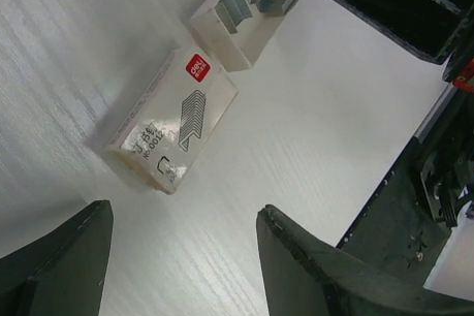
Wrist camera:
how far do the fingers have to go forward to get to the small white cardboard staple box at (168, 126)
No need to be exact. 1 inch.
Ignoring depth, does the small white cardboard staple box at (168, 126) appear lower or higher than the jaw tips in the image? In the image, the small white cardboard staple box at (168, 126) appears higher than the jaw tips.
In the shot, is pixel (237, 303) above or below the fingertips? In the shot, pixel (237, 303) is below the fingertips.
